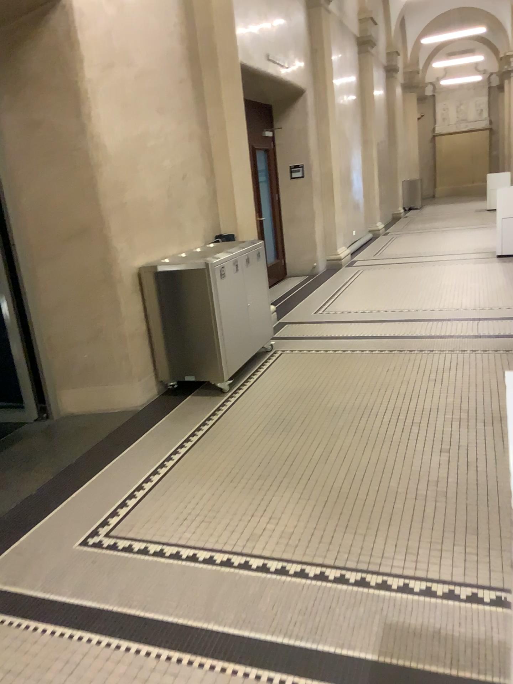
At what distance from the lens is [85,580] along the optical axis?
2.32 metres

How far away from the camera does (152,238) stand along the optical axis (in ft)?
14.4

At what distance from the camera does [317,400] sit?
3.91 m

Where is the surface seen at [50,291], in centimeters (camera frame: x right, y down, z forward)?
(-143, -30, 396)

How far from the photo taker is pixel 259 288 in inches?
189

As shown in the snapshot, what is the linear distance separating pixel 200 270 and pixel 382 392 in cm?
153

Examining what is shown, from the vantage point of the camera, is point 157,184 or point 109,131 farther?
point 157,184

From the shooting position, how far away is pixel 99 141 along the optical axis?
3742 millimetres

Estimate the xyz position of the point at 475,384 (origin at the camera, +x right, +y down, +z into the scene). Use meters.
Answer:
(1.50, 0.34, 3.86)

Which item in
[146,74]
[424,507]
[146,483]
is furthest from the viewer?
[146,74]

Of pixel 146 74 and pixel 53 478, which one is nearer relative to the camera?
pixel 53 478

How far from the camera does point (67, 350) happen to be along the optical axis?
4.09m

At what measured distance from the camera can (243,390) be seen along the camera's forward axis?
14.0 ft

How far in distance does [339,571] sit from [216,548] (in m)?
0.55

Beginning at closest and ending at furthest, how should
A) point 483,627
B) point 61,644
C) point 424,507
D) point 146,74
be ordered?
point 483,627 < point 61,644 < point 424,507 < point 146,74

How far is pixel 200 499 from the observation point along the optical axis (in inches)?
112

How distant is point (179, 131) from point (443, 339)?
2829 millimetres

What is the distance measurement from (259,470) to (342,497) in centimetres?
53

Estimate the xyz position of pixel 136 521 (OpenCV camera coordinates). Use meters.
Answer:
(-0.57, 0.89, 2.71)

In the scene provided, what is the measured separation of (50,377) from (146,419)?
82 cm

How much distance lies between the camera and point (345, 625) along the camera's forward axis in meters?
1.95

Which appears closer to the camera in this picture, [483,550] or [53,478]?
[483,550]

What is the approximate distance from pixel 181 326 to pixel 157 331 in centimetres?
19
